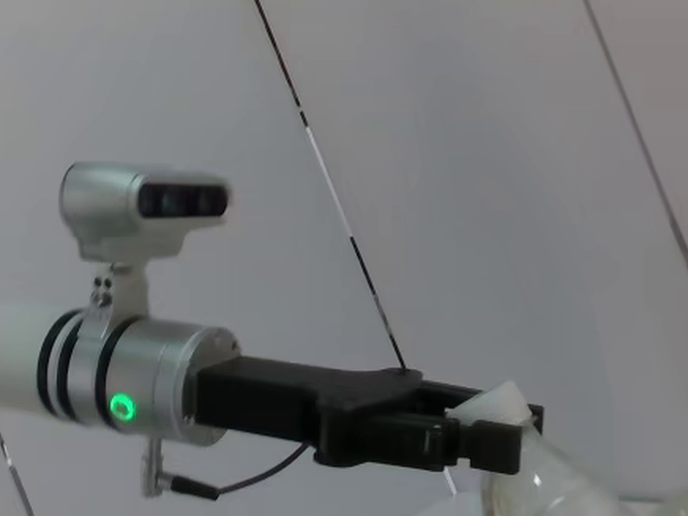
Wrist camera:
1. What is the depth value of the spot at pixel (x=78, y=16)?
~1.002m
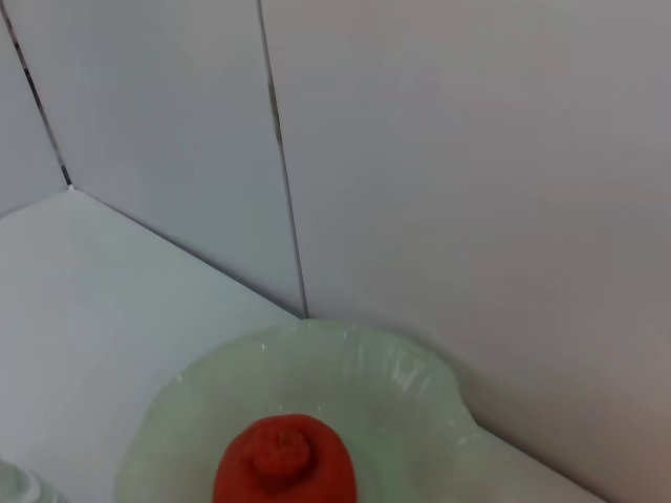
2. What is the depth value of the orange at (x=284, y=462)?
~0.366m
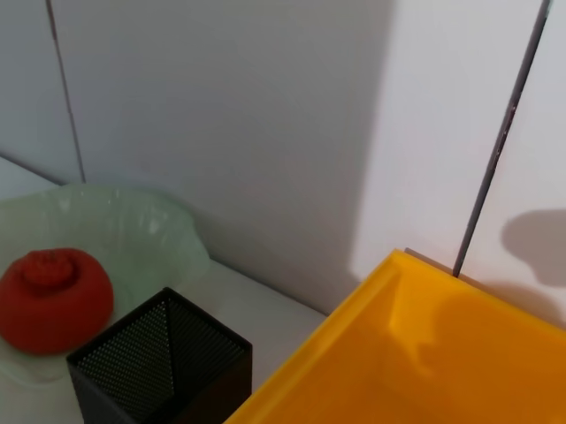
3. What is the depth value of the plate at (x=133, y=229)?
~0.500m
